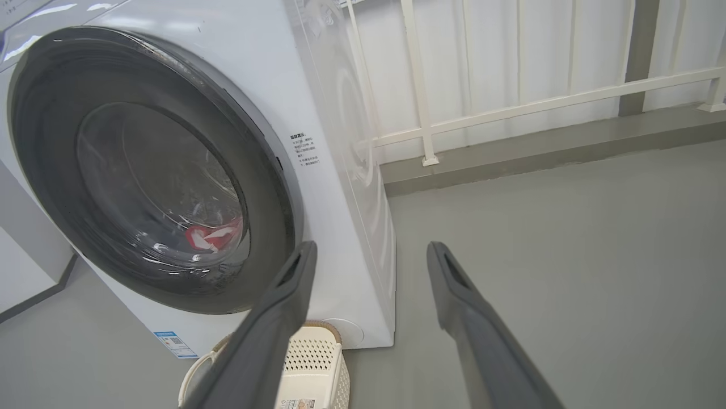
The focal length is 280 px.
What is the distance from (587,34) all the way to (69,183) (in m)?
1.755

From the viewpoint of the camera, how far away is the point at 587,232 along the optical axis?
2.580ft

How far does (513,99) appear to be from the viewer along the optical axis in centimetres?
124.9

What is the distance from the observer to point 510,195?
106.3 cm

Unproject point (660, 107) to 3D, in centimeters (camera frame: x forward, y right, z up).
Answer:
(119.7, 137.7, 55.3)

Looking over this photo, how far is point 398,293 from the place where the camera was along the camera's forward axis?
780mm

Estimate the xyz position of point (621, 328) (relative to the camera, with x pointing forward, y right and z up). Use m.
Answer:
(0.537, 0.524, -0.203)

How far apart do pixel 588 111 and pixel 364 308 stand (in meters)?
1.470

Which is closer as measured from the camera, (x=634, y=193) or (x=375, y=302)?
(x=375, y=302)

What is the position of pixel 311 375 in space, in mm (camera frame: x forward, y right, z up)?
(631, -114, -339)

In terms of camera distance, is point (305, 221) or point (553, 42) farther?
point (553, 42)

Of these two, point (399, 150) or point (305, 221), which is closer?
point (305, 221)

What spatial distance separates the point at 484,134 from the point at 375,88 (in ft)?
1.948

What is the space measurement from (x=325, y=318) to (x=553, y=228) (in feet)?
2.427

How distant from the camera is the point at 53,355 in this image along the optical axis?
96.2 cm

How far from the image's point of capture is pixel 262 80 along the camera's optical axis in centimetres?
35.0

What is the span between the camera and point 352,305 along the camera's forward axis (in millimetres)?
555

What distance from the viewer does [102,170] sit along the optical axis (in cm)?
48.4

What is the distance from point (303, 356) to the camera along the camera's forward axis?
626 millimetres

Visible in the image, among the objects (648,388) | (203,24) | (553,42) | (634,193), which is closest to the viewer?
(203,24)

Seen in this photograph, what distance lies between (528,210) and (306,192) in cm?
84.2

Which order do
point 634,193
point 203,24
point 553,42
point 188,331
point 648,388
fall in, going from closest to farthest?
point 203,24 → point 648,388 → point 188,331 → point 634,193 → point 553,42

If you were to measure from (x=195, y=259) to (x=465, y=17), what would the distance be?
1.307 metres
